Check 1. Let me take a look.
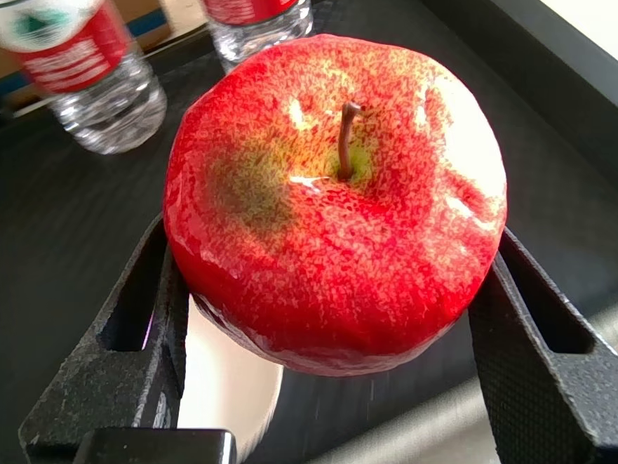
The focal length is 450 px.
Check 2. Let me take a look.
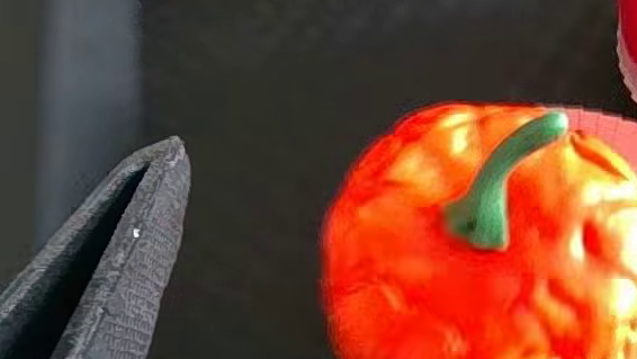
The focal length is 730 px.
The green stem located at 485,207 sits 0.14 metres from the camera.
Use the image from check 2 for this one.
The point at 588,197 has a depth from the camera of 0.14 metres.
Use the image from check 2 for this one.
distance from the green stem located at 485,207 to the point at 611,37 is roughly 0.11 metres
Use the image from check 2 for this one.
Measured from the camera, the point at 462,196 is 0.14 metres away.
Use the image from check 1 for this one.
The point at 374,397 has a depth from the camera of 0.22 metres.
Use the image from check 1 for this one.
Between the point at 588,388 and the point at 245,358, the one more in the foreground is the point at 588,388.
